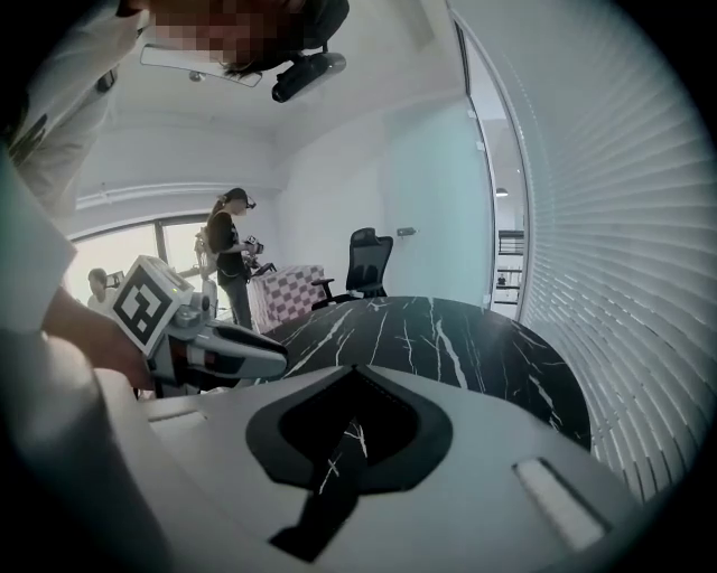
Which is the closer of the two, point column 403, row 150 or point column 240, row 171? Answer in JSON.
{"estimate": "point column 403, row 150"}

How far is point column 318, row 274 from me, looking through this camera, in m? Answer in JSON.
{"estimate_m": 1.70}

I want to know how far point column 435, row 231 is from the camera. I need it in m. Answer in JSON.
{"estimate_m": 1.52}

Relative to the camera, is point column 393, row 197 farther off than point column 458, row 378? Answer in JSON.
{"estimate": true}

